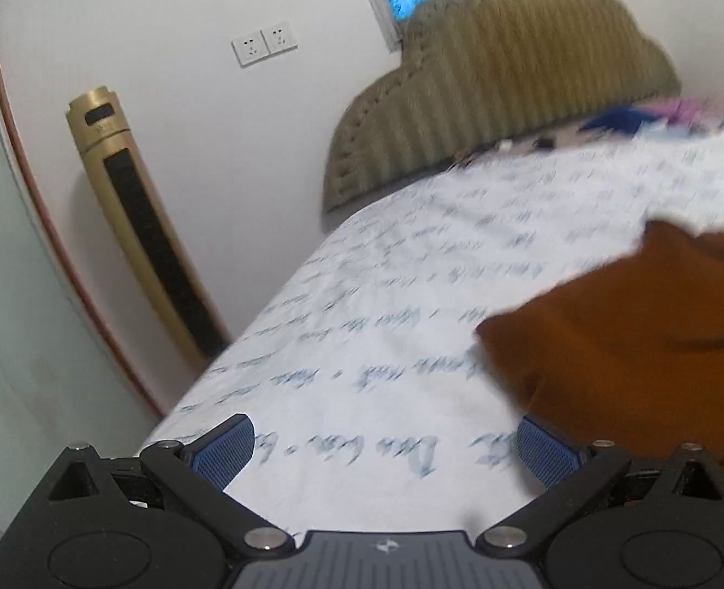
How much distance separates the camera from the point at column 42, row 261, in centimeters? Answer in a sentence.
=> From where the picture was taken, the point at column 42, row 261 is about 80.2 centimeters away.
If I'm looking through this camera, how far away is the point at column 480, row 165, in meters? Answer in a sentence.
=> The z-distance from the camera to the point at column 480, row 165 is 0.696 meters.
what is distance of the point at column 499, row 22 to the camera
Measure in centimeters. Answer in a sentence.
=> The depth of the point at column 499, row 22 is 112.9 centimeters.
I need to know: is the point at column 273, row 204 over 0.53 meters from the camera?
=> Yes.
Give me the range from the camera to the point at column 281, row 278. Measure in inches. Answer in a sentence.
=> In camera coordinates, the point at column 281, row 278 has a depth of 46.4 inches.
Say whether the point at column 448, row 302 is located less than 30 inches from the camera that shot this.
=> Yes.
